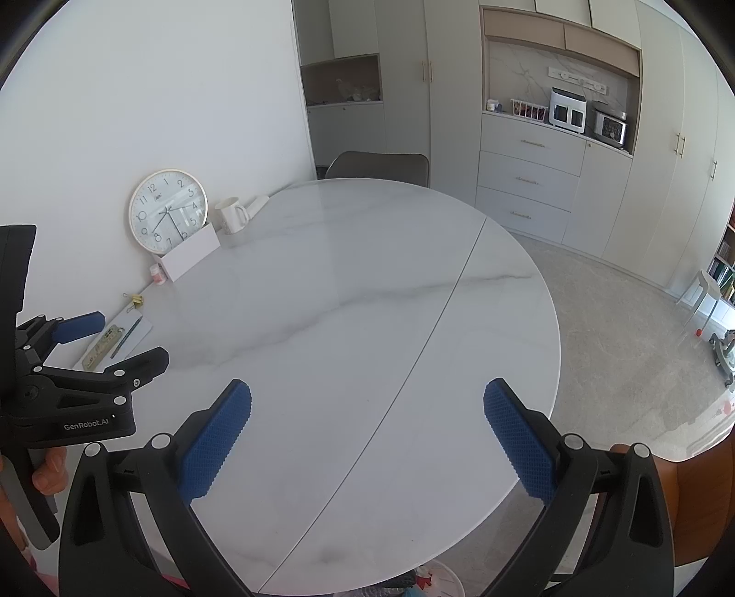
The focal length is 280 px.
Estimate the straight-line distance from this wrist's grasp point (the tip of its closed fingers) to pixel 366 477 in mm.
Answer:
243

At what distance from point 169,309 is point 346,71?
2.29m

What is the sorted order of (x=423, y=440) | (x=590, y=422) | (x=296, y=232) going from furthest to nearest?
(x=590, y=422)
(x=296, y=232)
(x=423, y=440)

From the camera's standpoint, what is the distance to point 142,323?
0.51m

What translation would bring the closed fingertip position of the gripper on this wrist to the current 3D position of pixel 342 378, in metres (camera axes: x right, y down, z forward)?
(-0.040, 0.077, 0.275)

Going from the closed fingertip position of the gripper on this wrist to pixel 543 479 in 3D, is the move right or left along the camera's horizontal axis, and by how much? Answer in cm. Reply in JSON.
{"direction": "right", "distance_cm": 5.0}

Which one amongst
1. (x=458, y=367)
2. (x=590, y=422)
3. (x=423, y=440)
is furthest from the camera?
(x=590, y=422)

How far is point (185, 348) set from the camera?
449 mm

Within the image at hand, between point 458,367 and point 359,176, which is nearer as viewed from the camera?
point 458,367

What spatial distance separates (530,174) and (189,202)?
197.5 cm

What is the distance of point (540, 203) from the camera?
5.501ft

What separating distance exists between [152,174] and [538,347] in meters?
1.02

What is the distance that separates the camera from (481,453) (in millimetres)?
301

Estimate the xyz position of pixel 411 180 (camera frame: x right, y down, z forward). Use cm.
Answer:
(16.4, -46.4, 101.1)

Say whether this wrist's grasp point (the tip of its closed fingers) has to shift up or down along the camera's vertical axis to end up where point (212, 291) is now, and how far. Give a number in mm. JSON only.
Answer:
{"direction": "up", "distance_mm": 57}

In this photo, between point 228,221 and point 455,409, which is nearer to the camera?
point 455,409

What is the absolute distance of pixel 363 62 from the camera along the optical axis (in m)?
1.65

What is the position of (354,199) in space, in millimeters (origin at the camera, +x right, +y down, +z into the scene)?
(-46, -318, 849)

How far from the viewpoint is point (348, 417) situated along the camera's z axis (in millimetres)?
357

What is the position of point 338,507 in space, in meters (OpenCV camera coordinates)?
(-0.036, 0.243, 0.267)

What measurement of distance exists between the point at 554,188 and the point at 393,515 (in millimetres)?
2082

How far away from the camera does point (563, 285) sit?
1521mm

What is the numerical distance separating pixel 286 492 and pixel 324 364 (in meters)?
0.20

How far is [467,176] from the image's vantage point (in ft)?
6.02

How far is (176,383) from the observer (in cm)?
39.2

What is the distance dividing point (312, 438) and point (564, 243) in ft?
7.25

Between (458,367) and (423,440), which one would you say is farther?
(458,367)
